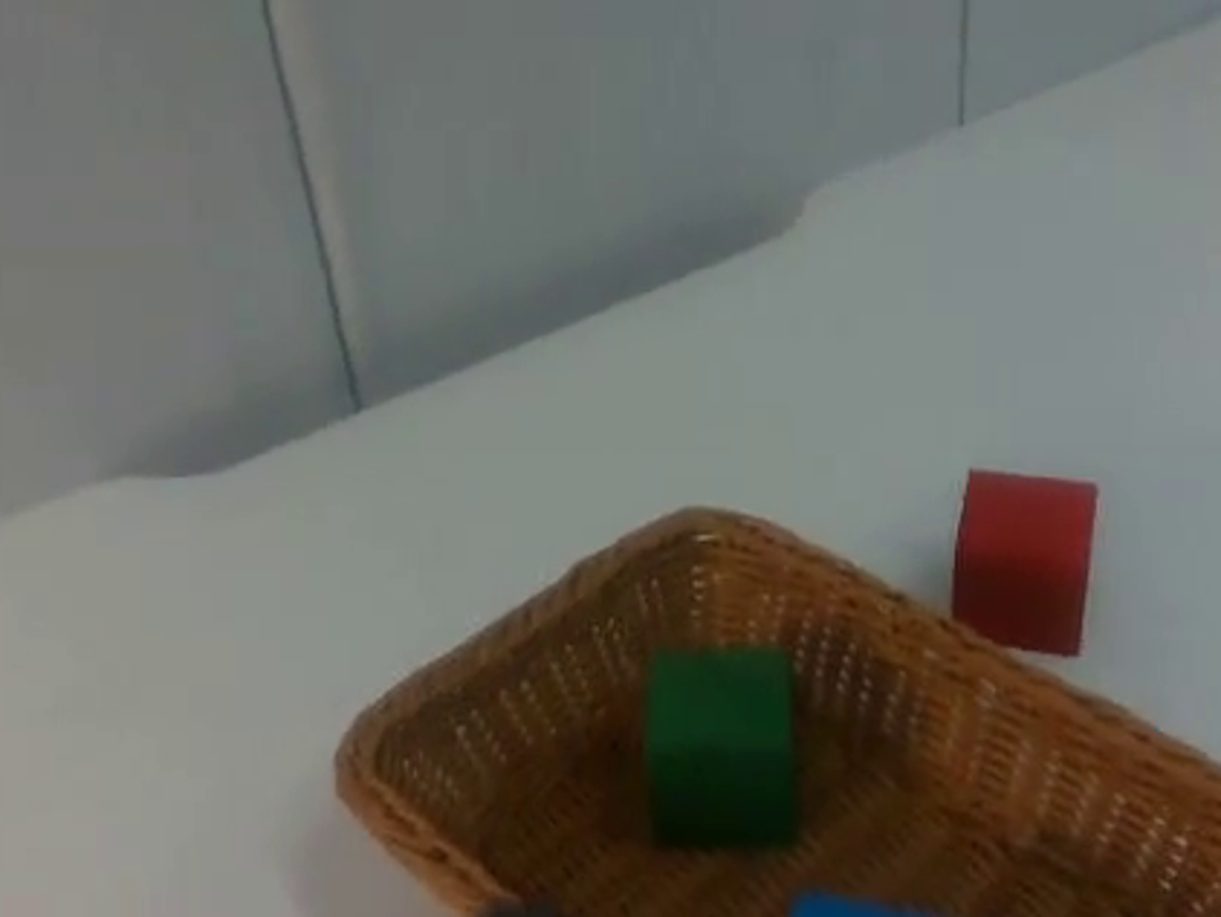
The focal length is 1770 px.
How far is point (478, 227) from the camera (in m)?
0.882
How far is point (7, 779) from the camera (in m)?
0.680
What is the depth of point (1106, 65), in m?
1.098
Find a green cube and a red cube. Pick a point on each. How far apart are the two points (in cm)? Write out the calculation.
Green cube: at (716, 715), depth ~ 59.0 cm
Red cube: at (1025, 527), depth ~ 67.5 cm
Offset in the image plane ~ 13.7 cm
Depth offset = 67.5 - 59.0 = 8.5 cm
Total distance = sqrt(offset in the image plane**2 + depth offset**2) = sqrt(13.7**2 + 8.5**2) = 16.1 cm
